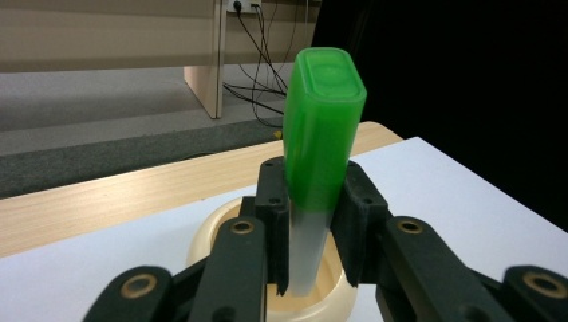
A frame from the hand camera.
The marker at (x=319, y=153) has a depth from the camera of 3.1 in.
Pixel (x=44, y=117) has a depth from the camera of 62.8 in.
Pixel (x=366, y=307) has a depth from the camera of 10.2 in.
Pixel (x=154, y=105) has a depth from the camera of 74.8 in.
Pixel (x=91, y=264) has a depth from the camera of 9.7 in.
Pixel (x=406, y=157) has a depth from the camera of 18.9 in.
